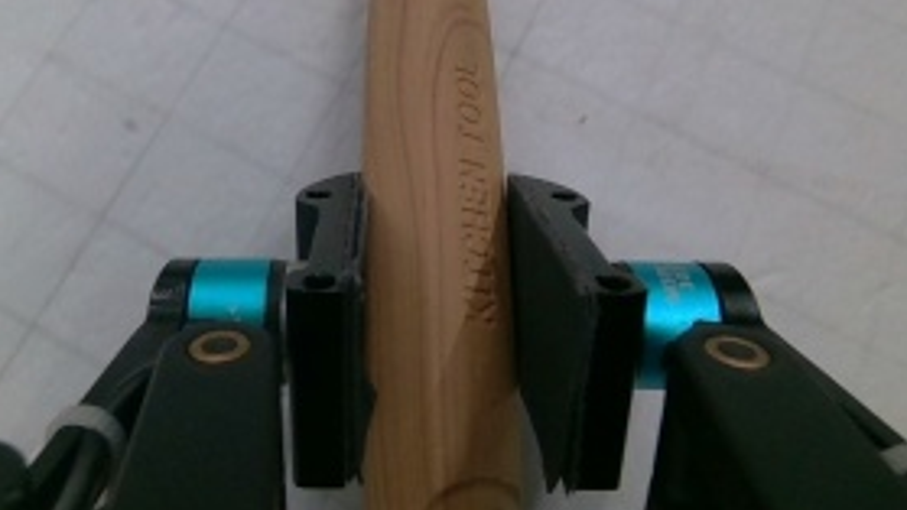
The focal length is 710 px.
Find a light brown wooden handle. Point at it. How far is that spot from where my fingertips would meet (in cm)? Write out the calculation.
Where the fingertips would meet: at (428, 246), depth ≈ 11.4 cm
Light brown wooden handle: at (433, 216), depth ≈ 8.5 cm
Ahead = object depth - fingertip depth = 8.5 - 11.4 = -2.9 cm
Right of the fingertips ≈ -0.2 cm
Down from the fingertips ≈ -0.6 cm
Straight-line distance = √(ahead² + right² + down²) = √((-2.9)² + (-0.2)² + (-0.6)²) = 3.0 cm
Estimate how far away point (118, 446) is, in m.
0.07
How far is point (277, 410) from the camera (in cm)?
6.1
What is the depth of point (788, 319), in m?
0.11
